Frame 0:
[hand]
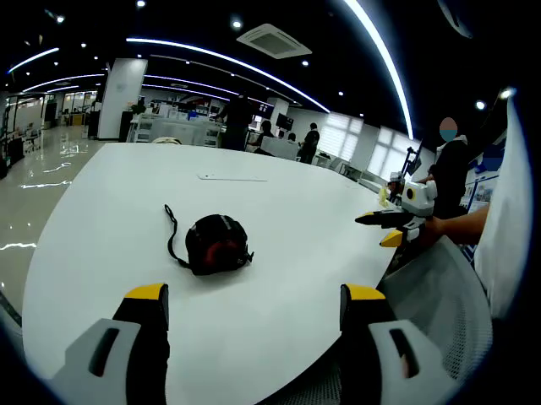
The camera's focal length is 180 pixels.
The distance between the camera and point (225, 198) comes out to 49.3 cm.
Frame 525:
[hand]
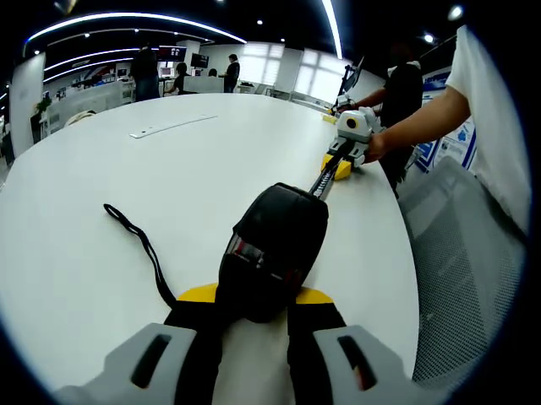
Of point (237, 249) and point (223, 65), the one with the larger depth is point (223, 65).
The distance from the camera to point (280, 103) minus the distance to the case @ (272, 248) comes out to 116.3 cm.
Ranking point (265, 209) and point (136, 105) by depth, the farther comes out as point (136, 105).
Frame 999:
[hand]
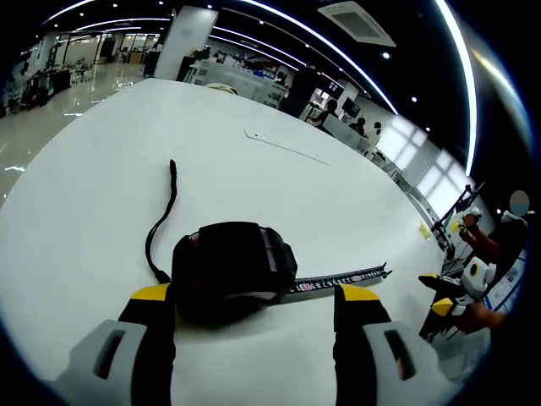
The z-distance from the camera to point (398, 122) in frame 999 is 419.0 cm.
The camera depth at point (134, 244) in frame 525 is 13.1 cm.
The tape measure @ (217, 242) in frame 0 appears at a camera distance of 22.0 cm.
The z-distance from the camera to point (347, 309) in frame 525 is 13.0 cm.
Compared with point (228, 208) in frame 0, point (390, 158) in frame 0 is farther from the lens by 386.6 cm.
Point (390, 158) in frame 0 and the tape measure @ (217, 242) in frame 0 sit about 594.6 cm from each other.
